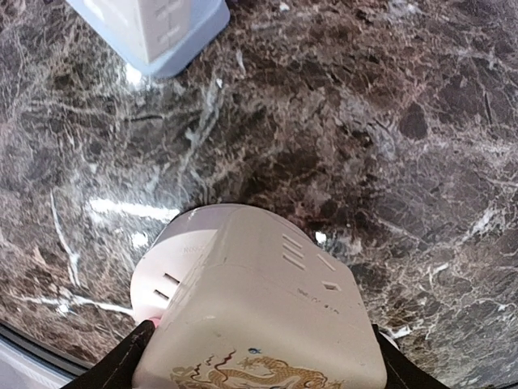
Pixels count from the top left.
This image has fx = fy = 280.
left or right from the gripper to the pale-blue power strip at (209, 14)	left
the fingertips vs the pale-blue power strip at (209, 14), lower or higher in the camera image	lower
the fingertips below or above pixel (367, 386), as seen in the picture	above
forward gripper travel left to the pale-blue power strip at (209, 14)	3.9 cm
